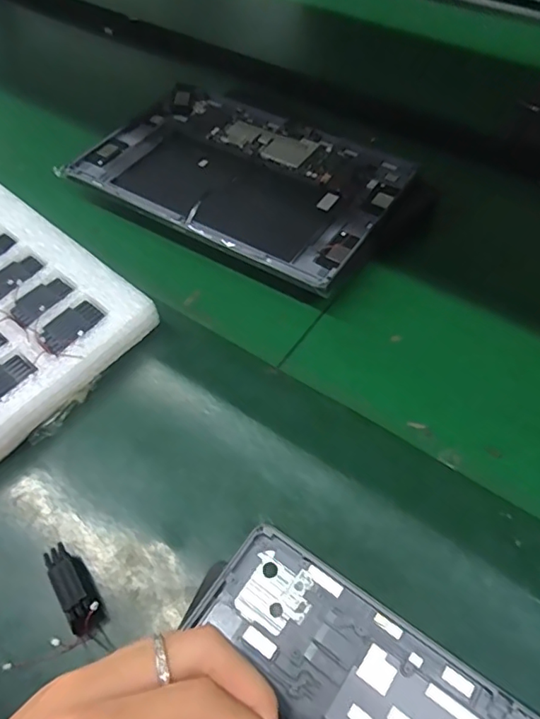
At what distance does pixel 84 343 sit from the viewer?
0.321 meters

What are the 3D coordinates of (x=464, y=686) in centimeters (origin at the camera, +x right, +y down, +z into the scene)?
(8.4, 14.2, 22.6)

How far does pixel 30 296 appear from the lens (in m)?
0.354

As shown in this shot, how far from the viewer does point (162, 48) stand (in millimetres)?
718

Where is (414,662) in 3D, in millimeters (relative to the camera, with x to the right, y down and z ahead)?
(64, 135, 232)

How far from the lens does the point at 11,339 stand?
1.081ft

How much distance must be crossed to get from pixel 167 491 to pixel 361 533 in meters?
0.110

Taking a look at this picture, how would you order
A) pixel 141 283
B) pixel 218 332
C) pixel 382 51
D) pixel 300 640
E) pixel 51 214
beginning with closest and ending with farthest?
pixel 300 640, pixel 218 332, pixel 141 283, pixel 51 214, pixel 382 51

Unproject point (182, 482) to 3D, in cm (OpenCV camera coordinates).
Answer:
(-5.0, 7.0, 29.8)

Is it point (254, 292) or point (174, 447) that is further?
point (254, 292)

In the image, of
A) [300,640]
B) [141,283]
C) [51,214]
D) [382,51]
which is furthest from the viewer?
[382,51]

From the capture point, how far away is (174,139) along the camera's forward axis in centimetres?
46.6

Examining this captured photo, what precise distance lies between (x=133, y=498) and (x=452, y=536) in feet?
0.578

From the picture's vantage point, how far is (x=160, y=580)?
10.77 inches

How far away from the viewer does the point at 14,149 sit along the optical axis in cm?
54.1

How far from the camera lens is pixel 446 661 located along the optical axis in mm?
232

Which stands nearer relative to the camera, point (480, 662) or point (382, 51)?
point (480, 662)

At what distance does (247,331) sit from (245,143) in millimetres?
197

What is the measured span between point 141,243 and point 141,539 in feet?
0.754

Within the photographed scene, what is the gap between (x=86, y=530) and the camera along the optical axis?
0.288 metres

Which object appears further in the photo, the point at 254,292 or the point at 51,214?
the point at 51,214

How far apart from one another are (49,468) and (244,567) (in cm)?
13.8

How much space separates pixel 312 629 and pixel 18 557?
0.161 metres
